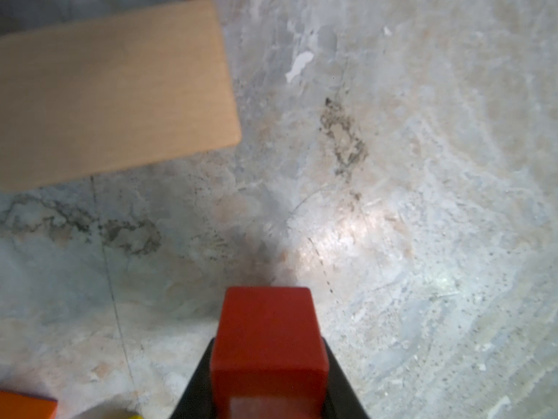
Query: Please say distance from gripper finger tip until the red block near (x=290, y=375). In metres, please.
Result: Approx. 0.033 m
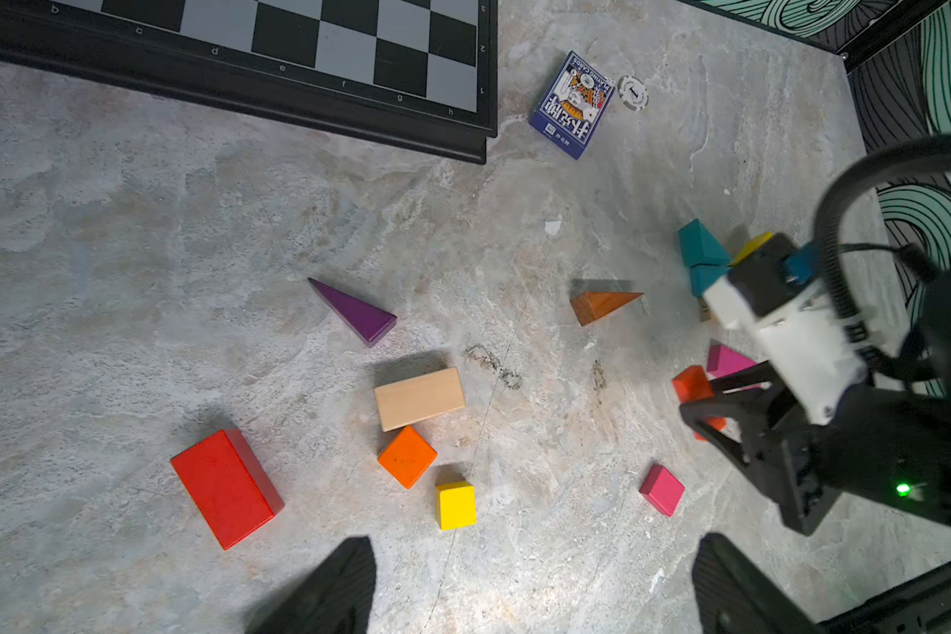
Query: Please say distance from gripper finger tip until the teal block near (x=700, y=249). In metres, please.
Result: Approx. 0.379 m
